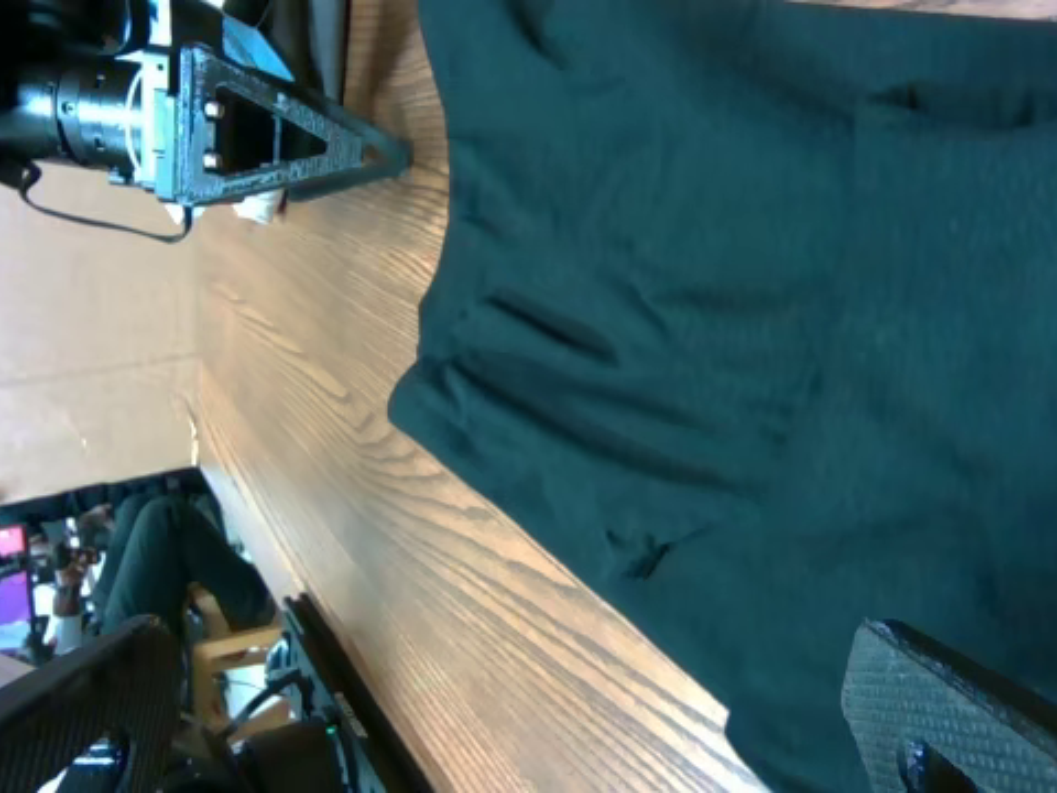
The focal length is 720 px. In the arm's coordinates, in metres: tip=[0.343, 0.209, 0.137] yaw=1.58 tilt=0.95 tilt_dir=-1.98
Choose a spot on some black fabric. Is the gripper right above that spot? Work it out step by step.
Black fabric: at (815, 373)
Going straight down, the gripper lands at: (932, 508)
Gap right in the image ≈ -0.036 m
Gap up in the image ≈ 0.030 m
Image right, in the arm's axes = (cos(yaw), sin(yaw)) = (cos(1.58), sin(1.58)) = (-0.009, 1.000)
Image up, in the arm's axes = (-sin(yaw), cos(yaw)) = (-1.000, -0.009)
Move = gap right * image right + gap up * image up = -0.036 * (-0.009, 1.000) + 0.030 * (-1.000, -0.009) = (-0.030, -0.036) m
New position = tip + move = (0.343, 0.209) + (-0.030, -0.036) = (0.313, 0.173) m
Length of the move = sqrt((-0.030)^2 + (-0.036)^2) = 0.047 m
Lined up (within 0.02 m)? 0.047 >= 0.02, so no
